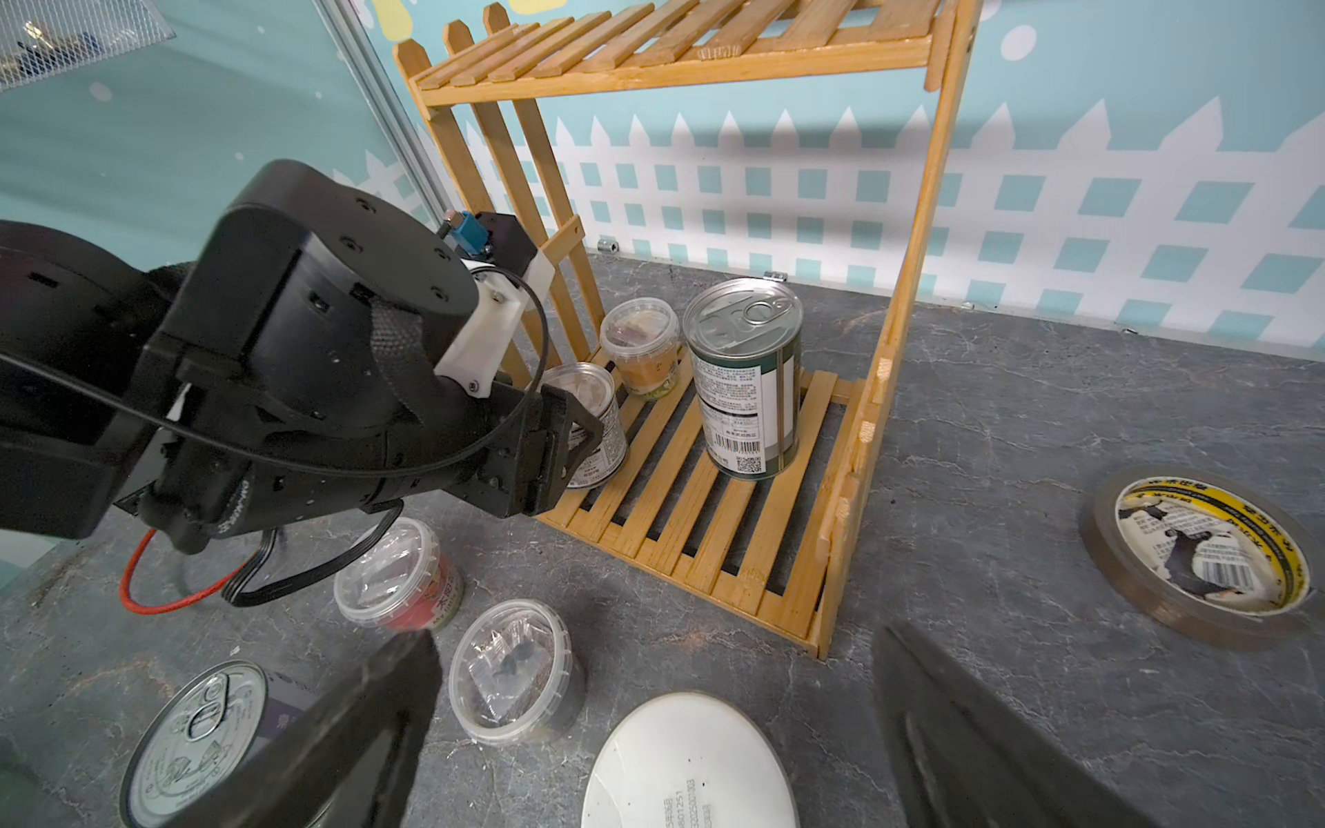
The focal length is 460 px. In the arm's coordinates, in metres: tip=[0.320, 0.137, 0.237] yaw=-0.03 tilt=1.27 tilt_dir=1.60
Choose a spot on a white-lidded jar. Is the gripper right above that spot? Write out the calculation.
White-lidded jar: at (517, 674)
Spot straight below the gripper: (716, 786)
Error right in the image ≈ -0.113 m
Error up in the image ≈ 0.055 m
Image right, in the arm's axes = (cos(yaw), sin(yaw)) = (cos(-0.03), sin(-0.03)) = (1.000, -0.030)
Image up, in the arm's axes = (-sin(yaw), cos(yaw)) = (0.030, 1.000)
Move = error right × image right + error up × image up = -0.113 × (1.000, -0.030) + 0.055 × (0.030, 1.000) = (-0.111, 0.058) m
Goal = tip + move = (0.320, 0.137) + (-0.111, 0.058) = (0.209, 0.195) m
Length of the move = √((-0.111)² + 0.058²) = 0.125 m
Lined up (within 0.02 m)? 0.125 ≥ 0.02, so no
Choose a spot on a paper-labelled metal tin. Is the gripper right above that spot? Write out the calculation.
Paper-labelled metal tin: at (742, 320)
Spot straight below the gripper: (716, 786)
Error right in the image ≈ 0.040 m
Error up in the image ≈ 0.218 m
Image right, in the arm's axes = (cos(yaw), sin(yaw)) = (cos(-0.03), sin(-0.03)) = (1.000, -0.030)
Image up, in the arm's axes = (-sin(yaw), cos(yaw)) = (0.030, 1.000)
Move = error right × image right + error up × image up = 0.040 × (1.000, -0.030) + 0.218 × (0.030, 1.000) = (0.047, 0.217) m
Goal = tip + move = (0.320, 0.137) + (0.047, 0.217) = (0.367, 0.354) m
Length of the move = √(0.047² + 0.217²) = 0.222 m
Lined up (within 0.02 m)? 0.222 ≥ 0.02, so no
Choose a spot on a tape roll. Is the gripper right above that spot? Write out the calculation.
Tape roll: at (1203, 553)
Spot straight below the gripper: (716, 786)
Error right in the image ≈ 0.287 m
Error up in the image ≈ 0.107 m
Image right, in the arm's axes = (cos(yaw), sin(yaw)) = (cos(-0.03), sin(-0.03)) = (1.000, -0.030)
Image up, in the arm's axes = (-sin(yaw), cos(yaw)) = (0.030, 1.000)
Move = error right × image right + error up × image up = 0.287 × (1.000, -0.030) + 0.107 × (0.030, 1.000) = (0.290, 0.098) m
Goal = tip + move = (0.320, 0.137) + (0.290, 0.098) = (0.610, 0.235) m
Length of the move = √(0.290² + 0.098²) = 0.306 m
Lined up (within 0.02 m)? 0.306 ≥ 0.02, so no
